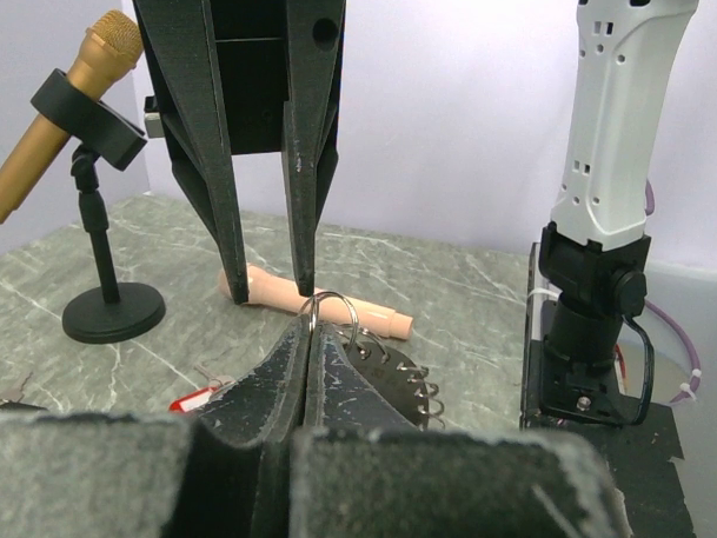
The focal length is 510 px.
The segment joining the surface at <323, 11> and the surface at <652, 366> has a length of 48 centimetres.
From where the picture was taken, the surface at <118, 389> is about 47 centimetres away.
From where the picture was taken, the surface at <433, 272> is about 70 centimetres away.
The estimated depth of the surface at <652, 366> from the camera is 49 centimetres.
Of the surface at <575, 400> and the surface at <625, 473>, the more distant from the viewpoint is the surface at <575, 400>.
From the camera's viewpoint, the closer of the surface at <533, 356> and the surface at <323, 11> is the surface at <323, 11>.
